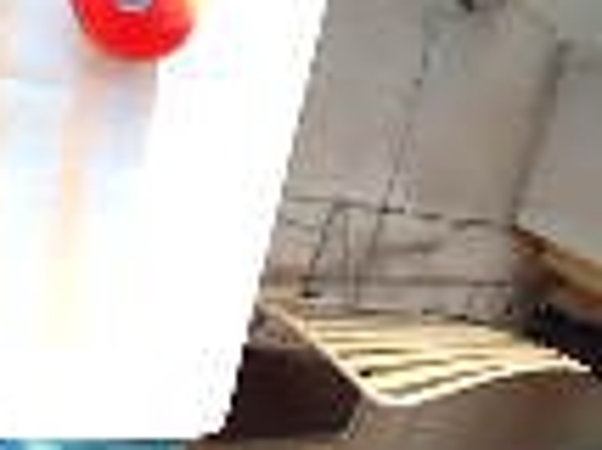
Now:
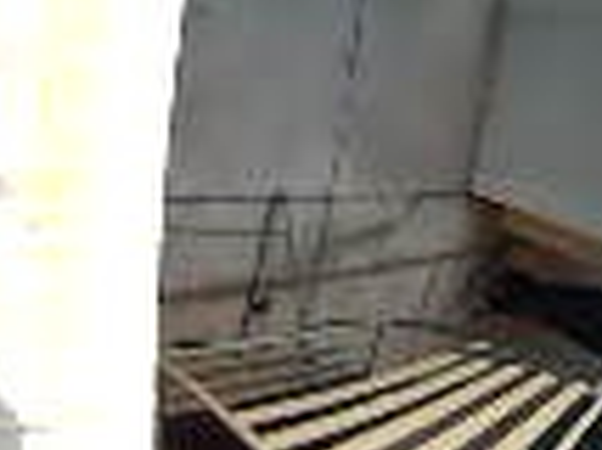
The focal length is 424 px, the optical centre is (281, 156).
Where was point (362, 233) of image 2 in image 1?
[409, 247]
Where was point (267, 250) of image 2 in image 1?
[324, 247]
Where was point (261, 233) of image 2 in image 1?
[322, 231]
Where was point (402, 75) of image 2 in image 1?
[459, 112]
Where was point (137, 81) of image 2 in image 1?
[290, 95]
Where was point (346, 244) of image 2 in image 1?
[393, 254]
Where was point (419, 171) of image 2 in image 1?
[467, 200]
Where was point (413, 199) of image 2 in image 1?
[459, 225]
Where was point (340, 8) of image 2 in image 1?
[409, 49]
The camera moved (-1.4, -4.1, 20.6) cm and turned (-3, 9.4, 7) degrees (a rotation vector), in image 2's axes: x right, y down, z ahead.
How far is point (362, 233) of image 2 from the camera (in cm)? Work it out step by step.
Match in image 1: (409, 247)
Lens distortion: small
Corrected for the turn = (409, 247) rotated by (3, -9.4, -7) degrees = (344, 210)
Shift in y = 210 - 233 = -23 px
Pixels from centre = 210 - 156 = 54 px
Depth = (focal length × move down - pixels from centre × move ahead) / shift = (424 × (-4.1) - 54 × 20.6) / (-23) = (-1738.4 - 1112.4) / (-23) = -2850.8 / (-23) = 123.9 cm
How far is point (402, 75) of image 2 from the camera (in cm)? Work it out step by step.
Match in image 1: (459, 112)
Lens distortion: too large to triangulate
Estimated depth ≈ 120.3 cm
